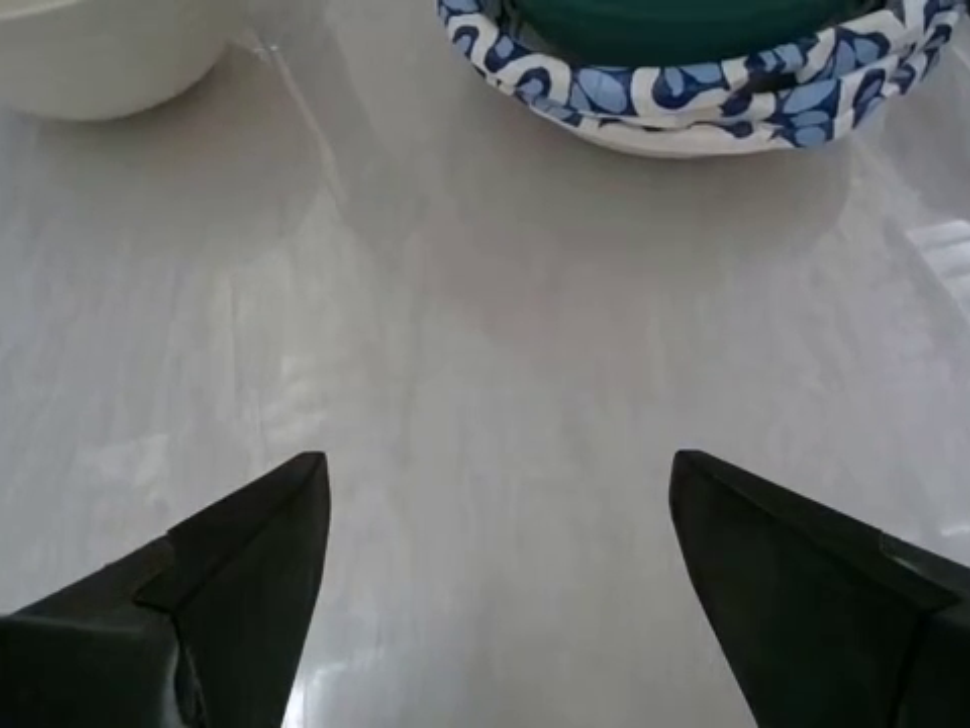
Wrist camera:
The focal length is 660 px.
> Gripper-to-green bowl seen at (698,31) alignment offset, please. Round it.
right by 7cm; up by 9cm
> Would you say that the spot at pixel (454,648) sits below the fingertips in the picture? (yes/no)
yes
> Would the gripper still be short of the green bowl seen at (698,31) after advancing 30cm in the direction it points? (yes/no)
no
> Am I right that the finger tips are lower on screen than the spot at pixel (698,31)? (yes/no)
yes
